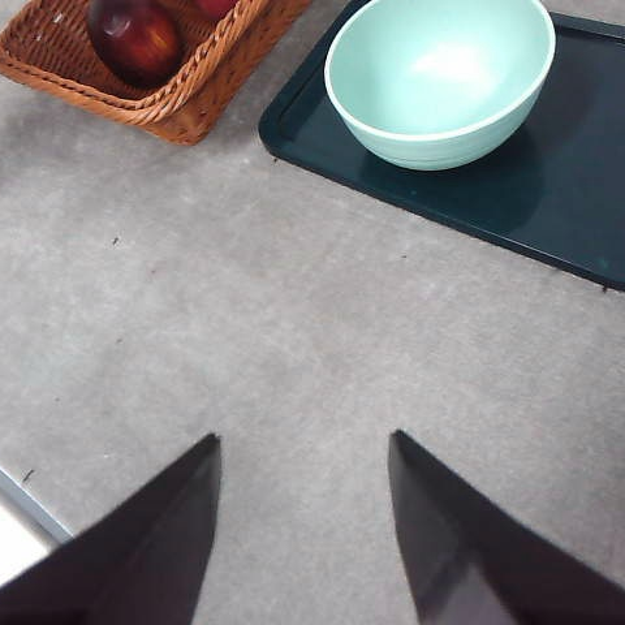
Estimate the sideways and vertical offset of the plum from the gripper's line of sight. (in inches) 4.5 to the left, 4.0 up
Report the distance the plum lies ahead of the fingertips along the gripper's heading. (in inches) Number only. 13.5
